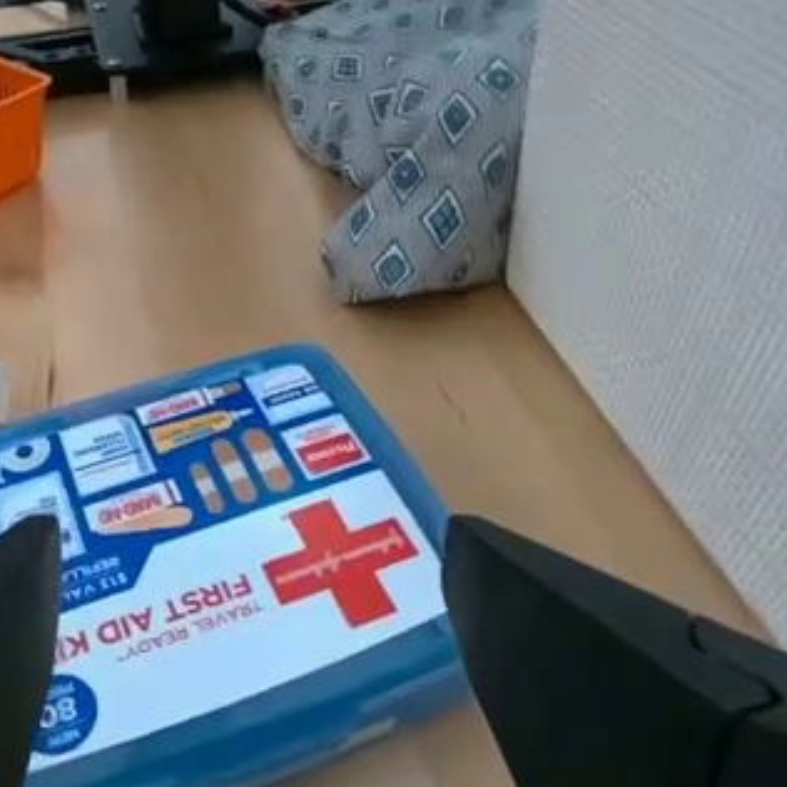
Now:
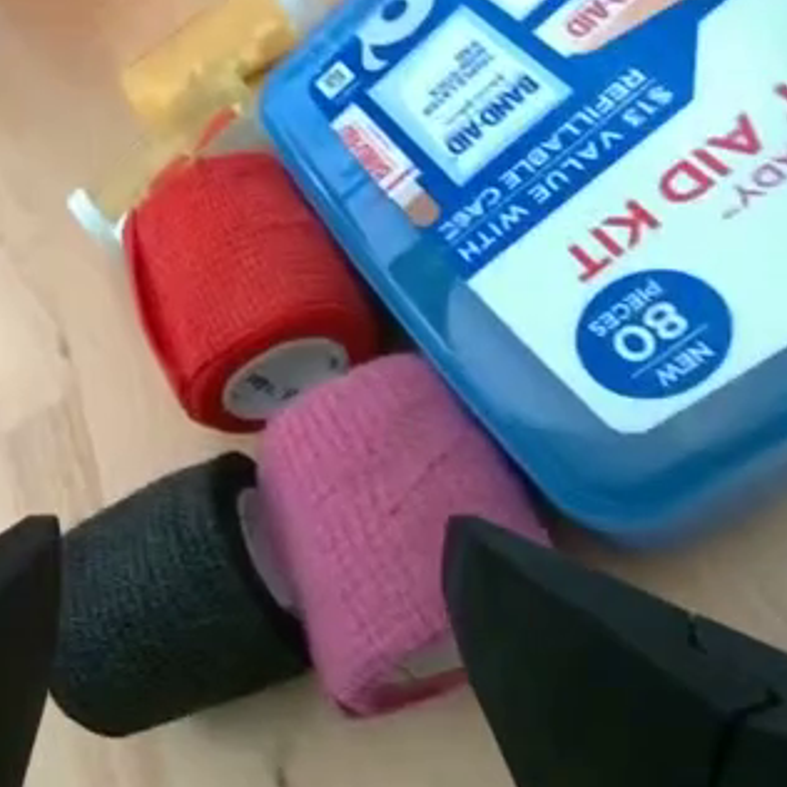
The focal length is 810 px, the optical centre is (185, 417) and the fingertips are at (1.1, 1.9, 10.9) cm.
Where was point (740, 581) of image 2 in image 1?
out of view
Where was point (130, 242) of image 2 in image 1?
out of view
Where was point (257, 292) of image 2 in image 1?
out of view
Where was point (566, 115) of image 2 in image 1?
[76, 565]
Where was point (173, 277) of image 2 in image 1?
out of view
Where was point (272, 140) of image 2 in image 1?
out of view
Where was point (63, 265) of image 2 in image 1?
out of view
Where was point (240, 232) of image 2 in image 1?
out of view
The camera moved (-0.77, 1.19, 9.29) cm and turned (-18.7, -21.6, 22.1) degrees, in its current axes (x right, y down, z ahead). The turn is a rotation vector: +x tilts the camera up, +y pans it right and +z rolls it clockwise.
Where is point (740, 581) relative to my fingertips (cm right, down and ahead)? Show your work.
Match in image 1: out of view, so can't triangulate
Depth ~ 14.7 cm
Right of the camera = (x - centre x) * depth / focal length = (740 - 185) * 14.7 / 810 = 10.1 cm
Down from the camera = (y - centre y) * depth / focal length = (581 - 417) * 14.7 / 810 = 3.0 cm
From the fingertips = (right, down, depth) - fingertips = (10.1, 3.0, 14.7) - (1.1, 1.9, 10.9) = (9.0, 1.1, 3.8) cm
Between the fingers? no
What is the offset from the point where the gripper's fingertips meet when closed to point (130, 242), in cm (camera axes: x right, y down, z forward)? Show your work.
Match in image 1: out of view, so can't triangulate
Depth ~ 19.4 cm
Right of the camera = (x - centre x) * depth / focal length = (130 - 185) * 19.4 / 810 = -1.3 cm
Down from the camera = (y - centre y) * depth / focal length = (242 - 417) * 19.4 / 810 = -4.2 cm
From the fingertips = (right, down, depth) - fingertips = (-1.3, -4.2, 19.4) - (1.1, 1.9, 10.9) = (-2.4, -6.1, 8.5) cm
Between the fingers? no
